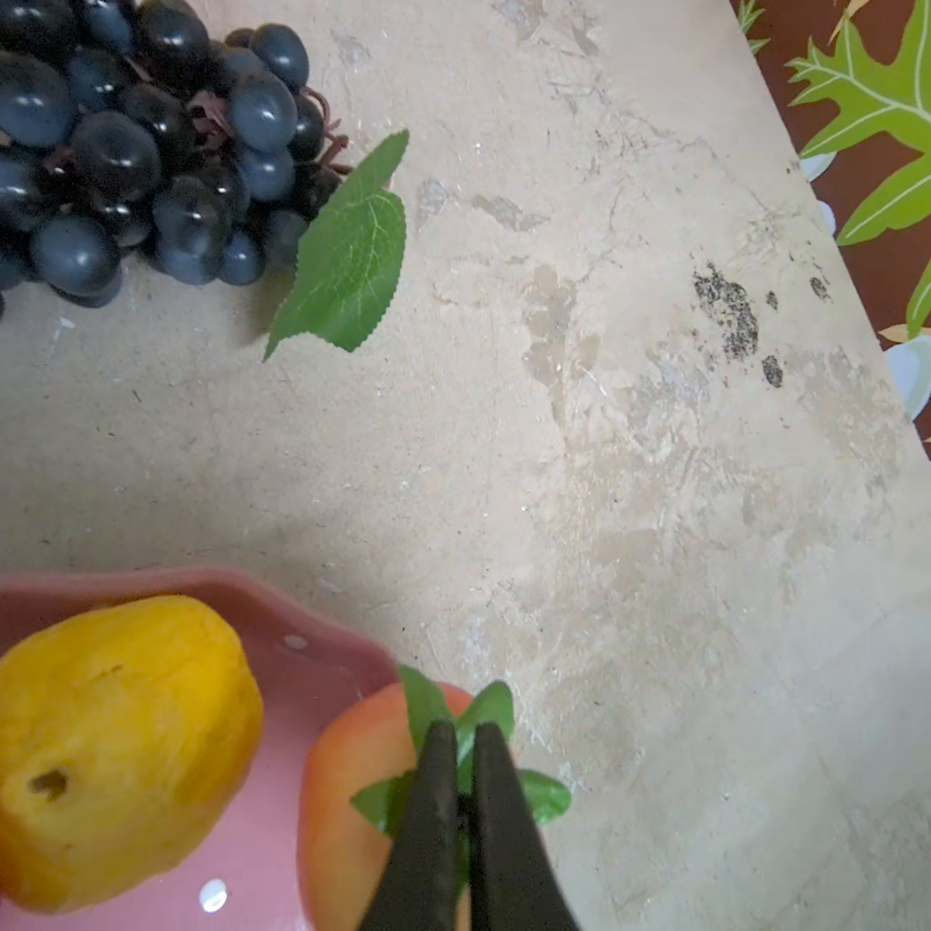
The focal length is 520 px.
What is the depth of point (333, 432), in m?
0.188
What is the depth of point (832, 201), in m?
0.449
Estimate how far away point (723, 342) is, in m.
0.299
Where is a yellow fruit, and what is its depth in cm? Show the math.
Location: (116, 722)
Edge pixels: (63, 621), (161, 871)
Apparent size = sqrt((161 - 63)^2 + (871 - 621)^2) = 269 px
Physical size: about 5.2 cm
Depth = focal length * physical size / apparent size = 520 * 5.2 / 269 = 10.1 cm
